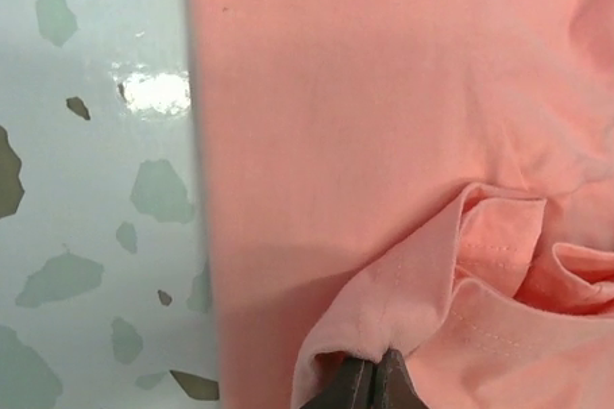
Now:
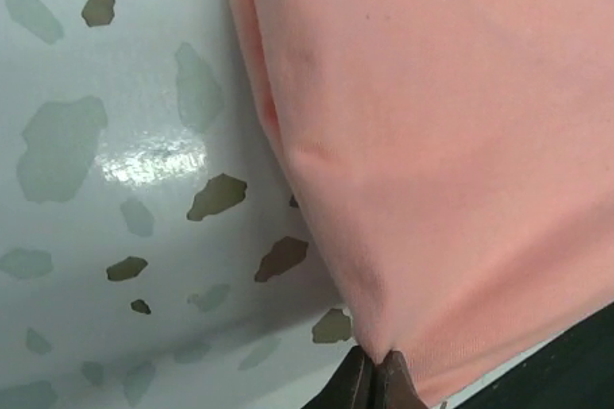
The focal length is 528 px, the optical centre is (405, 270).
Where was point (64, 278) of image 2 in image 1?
out of view
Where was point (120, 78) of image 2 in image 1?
out of view
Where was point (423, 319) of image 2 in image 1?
moved
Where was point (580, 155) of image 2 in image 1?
out of view
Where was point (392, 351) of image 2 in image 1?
on the gripper
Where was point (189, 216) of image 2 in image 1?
out of view
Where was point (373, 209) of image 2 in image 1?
out of view
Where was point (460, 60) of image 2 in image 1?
out of view
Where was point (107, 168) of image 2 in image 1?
out of view
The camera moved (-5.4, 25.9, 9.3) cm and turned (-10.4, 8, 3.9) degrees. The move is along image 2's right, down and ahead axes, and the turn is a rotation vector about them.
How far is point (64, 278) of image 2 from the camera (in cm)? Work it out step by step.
Same point in image 1: out of view, so can't triangulate
Depth by eye ≈ 13.3 cm
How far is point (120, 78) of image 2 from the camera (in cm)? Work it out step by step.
Same point in image 1: out of view, so can't triangulate
Depth by eye ≈ 12.6 cm
